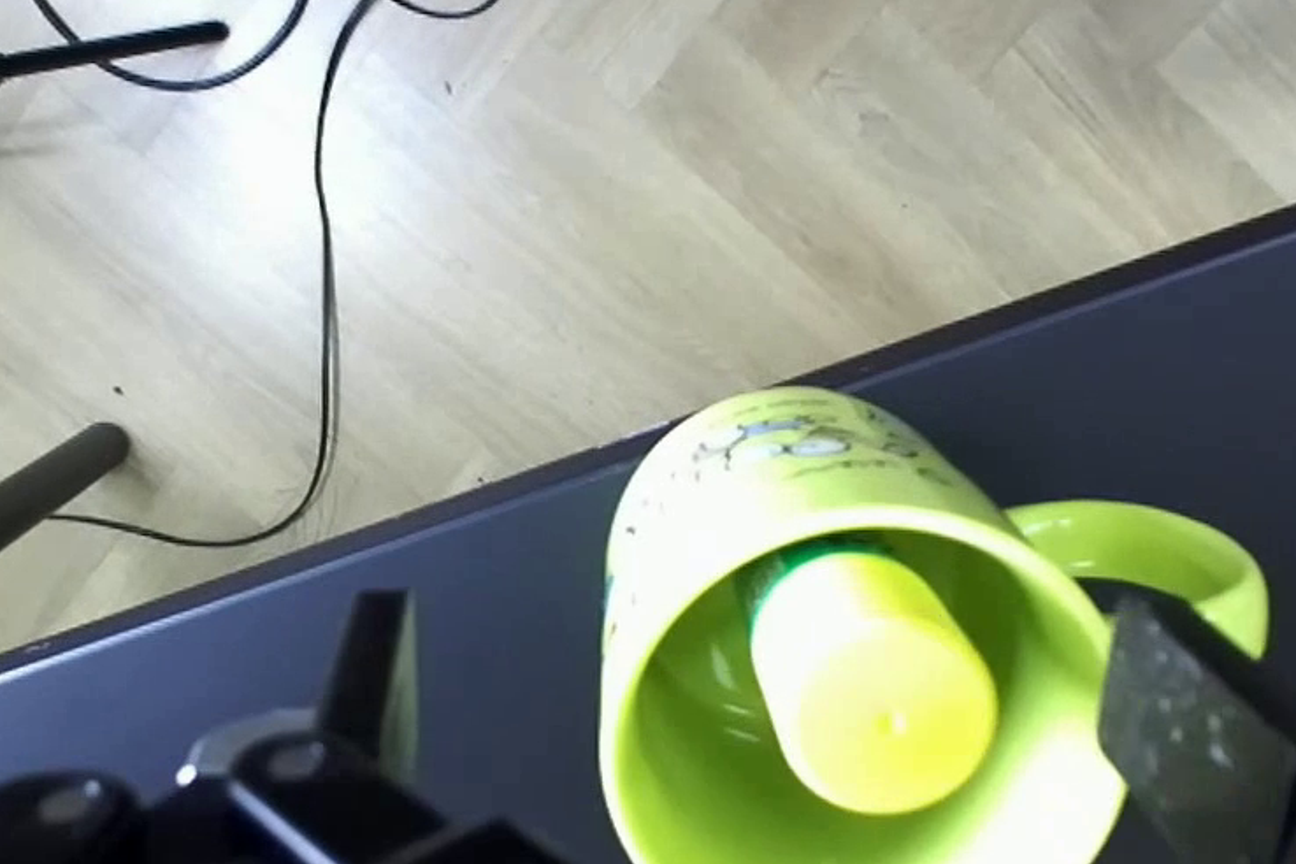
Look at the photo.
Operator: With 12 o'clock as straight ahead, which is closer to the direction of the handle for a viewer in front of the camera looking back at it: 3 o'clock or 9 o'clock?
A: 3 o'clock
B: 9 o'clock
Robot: B
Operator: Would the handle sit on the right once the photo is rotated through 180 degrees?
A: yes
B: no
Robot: B
